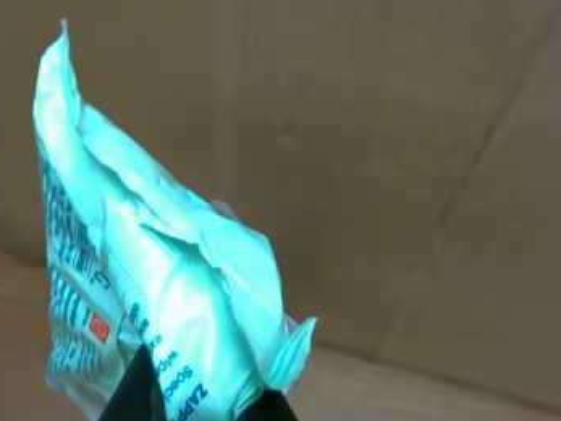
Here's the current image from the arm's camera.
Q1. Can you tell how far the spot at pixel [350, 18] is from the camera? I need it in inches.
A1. The camera is 9.1 inches from the spot at pixel [350, 18].

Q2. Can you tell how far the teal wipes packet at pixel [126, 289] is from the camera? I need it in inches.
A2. The camera is 3.4 inches from the teal wipes packet at pixel [126, 289].

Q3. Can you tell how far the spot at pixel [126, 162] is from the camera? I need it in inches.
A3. The camera is 3.7 inches from the spot at pixel [126, 162].

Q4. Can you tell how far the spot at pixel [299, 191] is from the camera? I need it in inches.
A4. The camera is 12.7 inches from the spot at pixel [299, 191].

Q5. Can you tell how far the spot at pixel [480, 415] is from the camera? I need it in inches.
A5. The camera is 17.1 inches from the spot at pixel [480, 415].

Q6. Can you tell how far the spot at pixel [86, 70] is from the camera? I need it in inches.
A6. The camera is 11.3 inches from the spot at pixel [86, 70].

